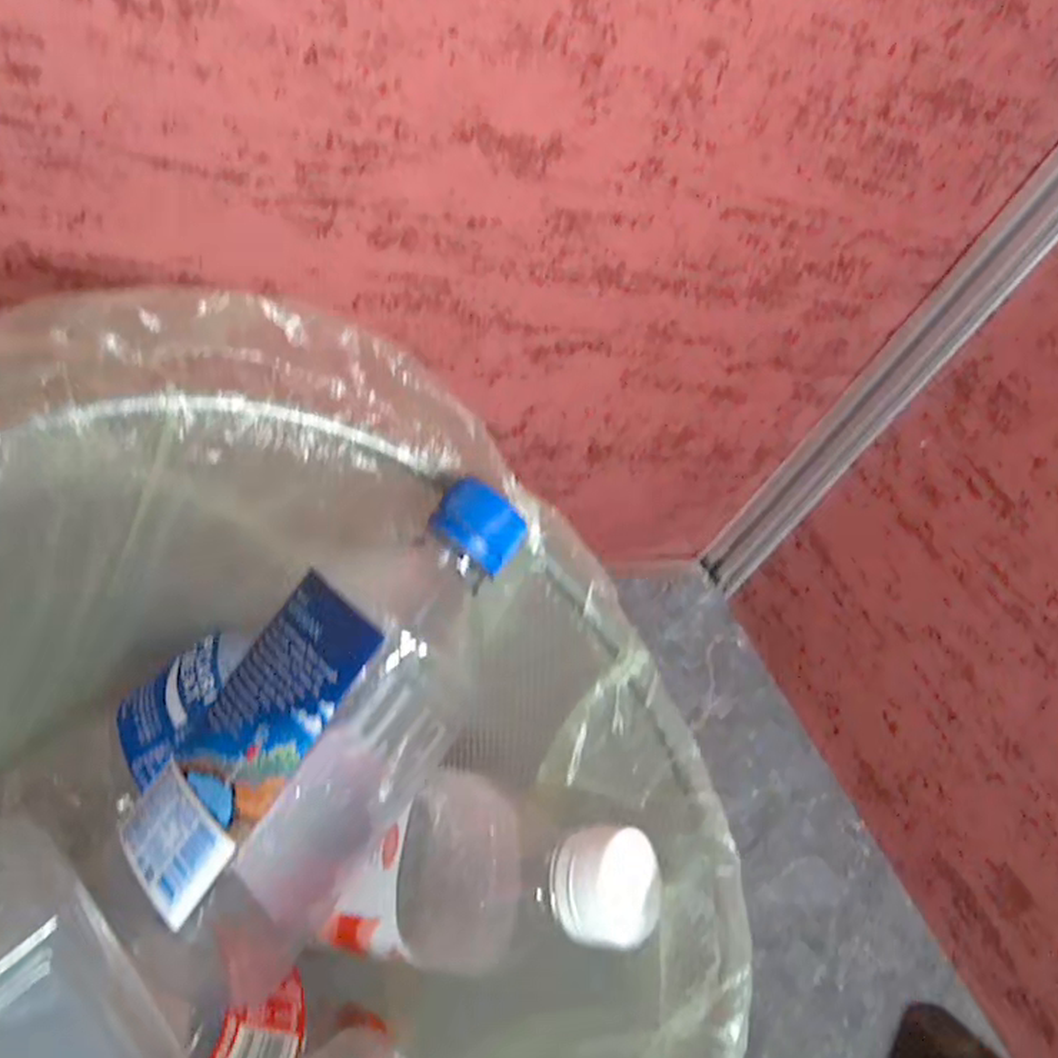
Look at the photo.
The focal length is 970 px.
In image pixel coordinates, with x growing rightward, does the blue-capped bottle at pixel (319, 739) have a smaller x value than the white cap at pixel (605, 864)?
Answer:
Yes
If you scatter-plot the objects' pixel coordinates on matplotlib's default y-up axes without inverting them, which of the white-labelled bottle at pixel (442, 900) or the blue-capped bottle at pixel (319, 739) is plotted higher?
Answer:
The white-labelled bottle
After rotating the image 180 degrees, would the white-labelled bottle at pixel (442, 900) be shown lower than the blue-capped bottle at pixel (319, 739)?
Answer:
No
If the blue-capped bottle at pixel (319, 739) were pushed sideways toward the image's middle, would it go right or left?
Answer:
Right
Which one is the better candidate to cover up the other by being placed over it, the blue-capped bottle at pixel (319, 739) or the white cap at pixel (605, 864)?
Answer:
The blue-capped bottle
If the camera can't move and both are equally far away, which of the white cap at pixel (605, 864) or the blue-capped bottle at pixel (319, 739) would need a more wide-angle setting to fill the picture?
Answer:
The blue-capped bottle
